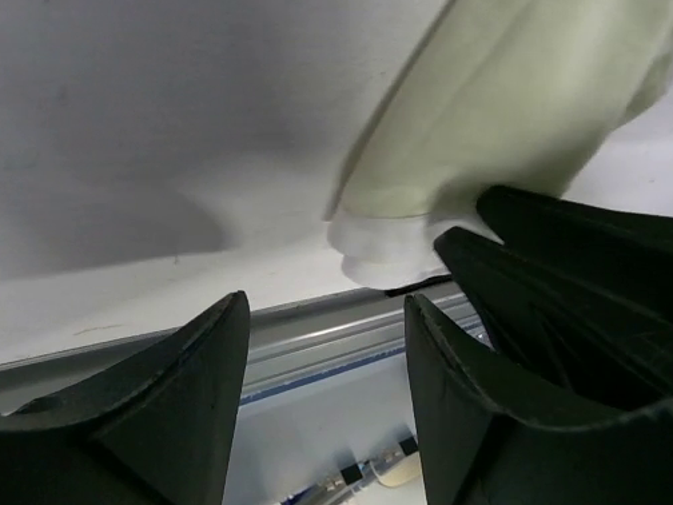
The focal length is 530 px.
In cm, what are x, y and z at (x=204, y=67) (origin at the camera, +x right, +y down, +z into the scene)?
(-2.6, -3.6, 10.3)

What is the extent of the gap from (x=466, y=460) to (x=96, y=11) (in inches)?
3.54

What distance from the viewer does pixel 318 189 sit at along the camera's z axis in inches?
6.13

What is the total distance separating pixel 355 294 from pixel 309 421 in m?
0.211

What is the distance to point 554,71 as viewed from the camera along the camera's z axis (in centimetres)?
12.6

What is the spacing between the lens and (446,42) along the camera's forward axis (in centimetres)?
12.3

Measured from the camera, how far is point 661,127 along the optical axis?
24.5cm

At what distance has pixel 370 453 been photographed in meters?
0.808

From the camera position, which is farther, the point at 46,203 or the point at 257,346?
the point at 257,346

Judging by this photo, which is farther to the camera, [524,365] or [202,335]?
[524,365]

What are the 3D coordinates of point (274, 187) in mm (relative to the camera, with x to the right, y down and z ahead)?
(-17, -18, 145)

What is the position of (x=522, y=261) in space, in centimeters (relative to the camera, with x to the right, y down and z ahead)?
(5.3, 0.2, 14.7)

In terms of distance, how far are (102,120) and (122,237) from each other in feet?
0.127

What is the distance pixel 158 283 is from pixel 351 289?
0.094 meters

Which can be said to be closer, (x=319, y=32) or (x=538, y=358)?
(x=319, y=32)

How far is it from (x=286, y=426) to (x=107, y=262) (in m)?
0.284

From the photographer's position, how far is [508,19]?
4.66 inches

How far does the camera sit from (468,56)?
124 millimetres

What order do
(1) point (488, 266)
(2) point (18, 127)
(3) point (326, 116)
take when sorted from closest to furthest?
(2) point (18, 127) → (3) point (326, 116) → (1) point (488, 266)

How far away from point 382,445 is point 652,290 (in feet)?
2.263

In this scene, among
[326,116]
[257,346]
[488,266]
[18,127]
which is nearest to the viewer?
[18,127]

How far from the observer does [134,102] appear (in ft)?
0.335

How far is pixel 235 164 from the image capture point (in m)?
0.130
